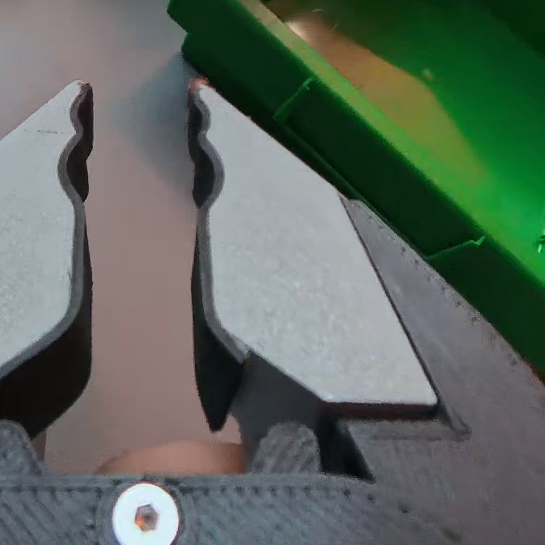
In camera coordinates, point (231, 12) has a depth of 7.4 in.
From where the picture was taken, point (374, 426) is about 2.8 in away.
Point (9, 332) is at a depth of 2.7 in.
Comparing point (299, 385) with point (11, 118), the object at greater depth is point (11, 118).
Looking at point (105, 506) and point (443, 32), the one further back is point (443, 32).
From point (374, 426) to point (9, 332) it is 1.8 in.
